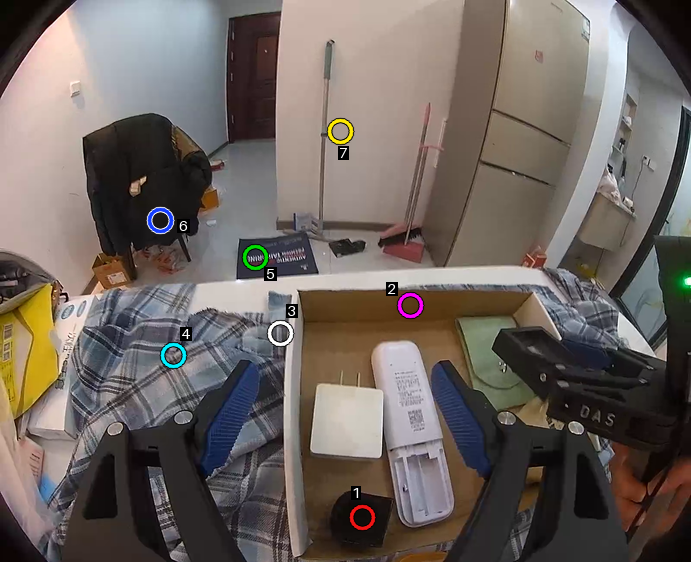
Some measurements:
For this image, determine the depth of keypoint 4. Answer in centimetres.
16.8 cm
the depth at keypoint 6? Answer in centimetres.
95.5 cm
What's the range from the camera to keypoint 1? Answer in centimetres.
9.6 cm
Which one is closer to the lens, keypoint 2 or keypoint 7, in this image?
keypoint 2
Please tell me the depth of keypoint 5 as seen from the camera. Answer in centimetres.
141.6 cm
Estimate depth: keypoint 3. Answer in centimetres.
20.9 cm
